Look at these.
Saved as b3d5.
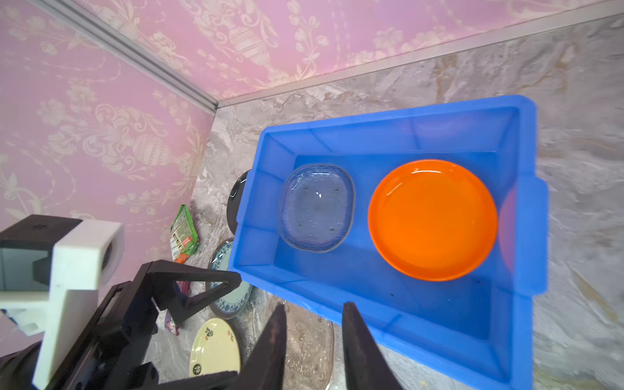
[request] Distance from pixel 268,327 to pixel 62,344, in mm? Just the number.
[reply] 147
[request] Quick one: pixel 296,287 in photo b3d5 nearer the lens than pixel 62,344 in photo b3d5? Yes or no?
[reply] no
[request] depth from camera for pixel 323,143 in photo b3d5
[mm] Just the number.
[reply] 376
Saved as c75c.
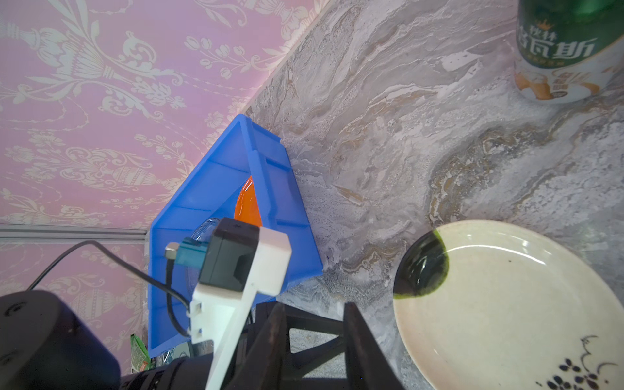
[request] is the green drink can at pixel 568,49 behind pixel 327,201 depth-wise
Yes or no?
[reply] no
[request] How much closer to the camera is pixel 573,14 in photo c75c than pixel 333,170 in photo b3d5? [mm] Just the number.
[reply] 267
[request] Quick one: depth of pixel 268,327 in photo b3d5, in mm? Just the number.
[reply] 80
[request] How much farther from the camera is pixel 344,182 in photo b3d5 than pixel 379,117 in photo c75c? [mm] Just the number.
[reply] 78
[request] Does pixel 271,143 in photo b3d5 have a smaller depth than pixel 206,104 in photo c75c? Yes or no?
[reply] yes
